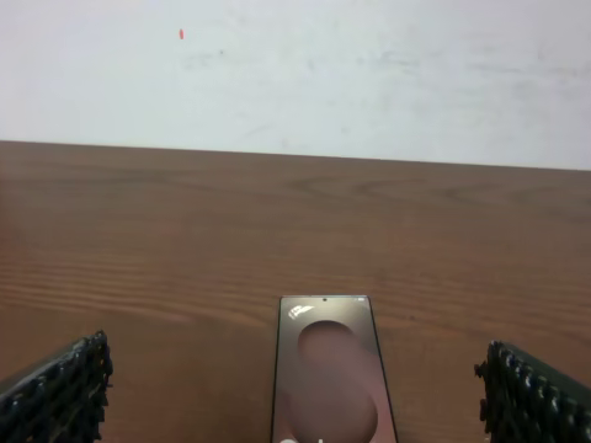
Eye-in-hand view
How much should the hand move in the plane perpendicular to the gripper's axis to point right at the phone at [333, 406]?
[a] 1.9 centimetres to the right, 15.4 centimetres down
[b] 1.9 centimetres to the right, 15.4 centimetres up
a
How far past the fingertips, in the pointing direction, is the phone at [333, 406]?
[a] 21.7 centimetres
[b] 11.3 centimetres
b
